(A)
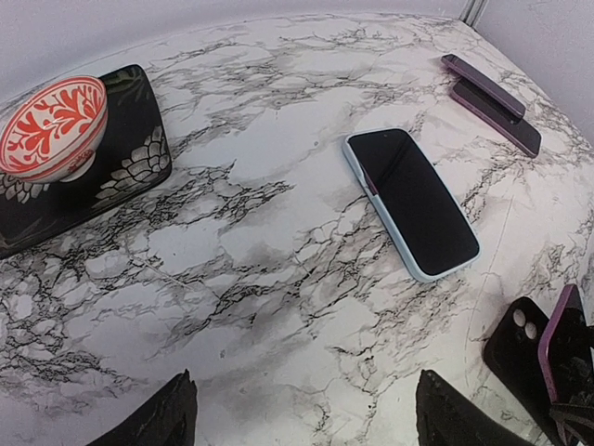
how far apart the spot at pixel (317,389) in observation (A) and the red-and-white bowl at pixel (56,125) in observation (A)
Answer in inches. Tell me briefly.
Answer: About 13.0 inches.
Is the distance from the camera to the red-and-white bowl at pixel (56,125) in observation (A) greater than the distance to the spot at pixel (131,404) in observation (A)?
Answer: yes
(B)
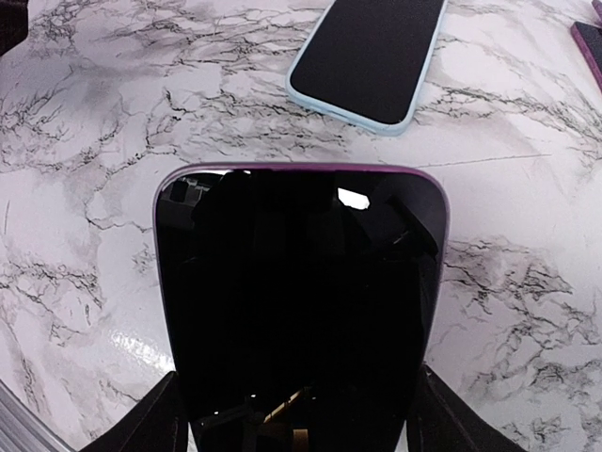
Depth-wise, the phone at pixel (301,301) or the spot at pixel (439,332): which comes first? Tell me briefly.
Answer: The phone at pixel (301,301) is closer to the camera.
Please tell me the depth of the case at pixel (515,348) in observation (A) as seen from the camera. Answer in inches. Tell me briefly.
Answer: About 8.0 inches.
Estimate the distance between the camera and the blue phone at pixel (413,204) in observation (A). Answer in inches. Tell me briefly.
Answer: Close to 9.9 inches.
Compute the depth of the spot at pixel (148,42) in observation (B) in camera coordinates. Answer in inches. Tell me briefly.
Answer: 8.3 inches, roughly.
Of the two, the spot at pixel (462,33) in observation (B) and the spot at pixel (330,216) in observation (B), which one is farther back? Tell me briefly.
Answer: The spot at pixel (462,33) in observation (B), it's more distant.
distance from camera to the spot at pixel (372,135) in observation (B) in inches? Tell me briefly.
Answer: It's about 6.8 inches away.
